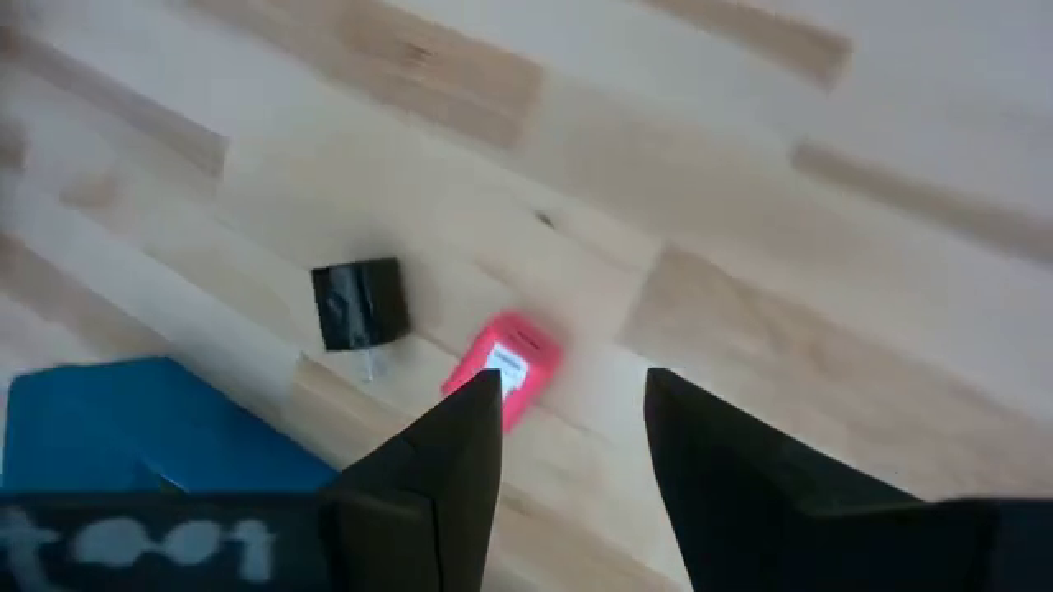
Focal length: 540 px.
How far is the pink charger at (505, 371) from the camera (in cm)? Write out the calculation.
Actual size ≈ 3.2 cm
Opposite edges: (471, 347), (537, 394)
Apparent size = √((537 − 471)² + (394 − 347)²) = 81 px
Distance from the camera = focal length × actual size ÷ apparent size = 540 × 3.2 ÷ 81 = 21.3 cm
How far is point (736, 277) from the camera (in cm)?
20.4
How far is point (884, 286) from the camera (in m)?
0.19
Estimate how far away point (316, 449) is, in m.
0.29
